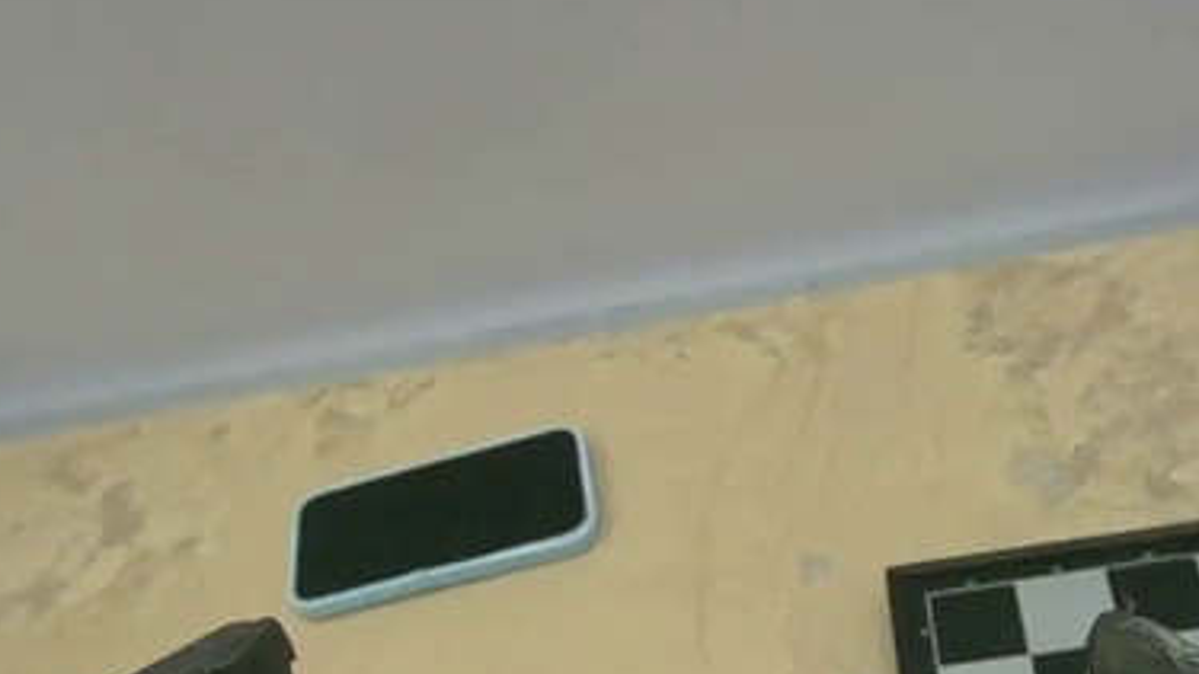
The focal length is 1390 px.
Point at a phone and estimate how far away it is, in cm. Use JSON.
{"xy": [452, 522], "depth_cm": 66.7}
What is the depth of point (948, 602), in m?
0.562
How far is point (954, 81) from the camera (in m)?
0.680
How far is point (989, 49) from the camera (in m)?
0.666
